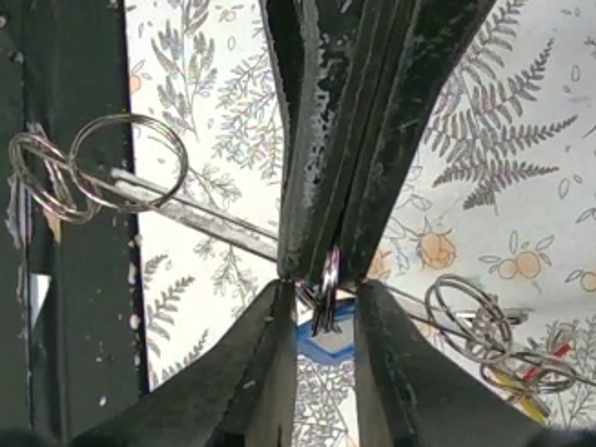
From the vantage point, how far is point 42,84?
46.1 centimetres

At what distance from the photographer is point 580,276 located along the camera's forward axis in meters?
0.368

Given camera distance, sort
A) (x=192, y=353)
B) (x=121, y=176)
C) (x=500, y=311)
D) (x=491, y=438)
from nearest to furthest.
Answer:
(x=491, y=438) → (x=500, y=311) → (x=192, y=353) → (x=121, y=176)

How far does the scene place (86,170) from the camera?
17.31 inches

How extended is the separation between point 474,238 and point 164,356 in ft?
0.552

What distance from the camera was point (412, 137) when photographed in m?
0.126

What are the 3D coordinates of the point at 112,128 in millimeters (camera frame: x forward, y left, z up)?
(444, 103, 53)

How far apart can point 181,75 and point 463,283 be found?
0.635ft

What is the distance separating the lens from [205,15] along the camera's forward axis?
1.461 feet

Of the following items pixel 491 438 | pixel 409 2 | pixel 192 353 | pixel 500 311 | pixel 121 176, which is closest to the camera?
pixel 491 438

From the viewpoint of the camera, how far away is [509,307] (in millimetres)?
373

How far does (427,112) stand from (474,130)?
11.06 inches

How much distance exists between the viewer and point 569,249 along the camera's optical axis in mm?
372

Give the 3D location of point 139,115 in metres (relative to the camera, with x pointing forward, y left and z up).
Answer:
(0.437, 0.087, 0.060)

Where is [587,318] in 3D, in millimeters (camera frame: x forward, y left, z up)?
(363, -135, -44)

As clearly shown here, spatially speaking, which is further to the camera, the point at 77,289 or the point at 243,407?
the point at 77,289

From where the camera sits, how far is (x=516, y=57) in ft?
1.303

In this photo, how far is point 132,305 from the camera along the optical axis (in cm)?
41.9

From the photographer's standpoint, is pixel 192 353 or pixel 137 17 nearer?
pixel 192 353

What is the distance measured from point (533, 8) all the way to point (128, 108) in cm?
22.6

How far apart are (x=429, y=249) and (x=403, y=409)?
12.03 inches

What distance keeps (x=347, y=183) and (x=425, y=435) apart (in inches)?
2.34
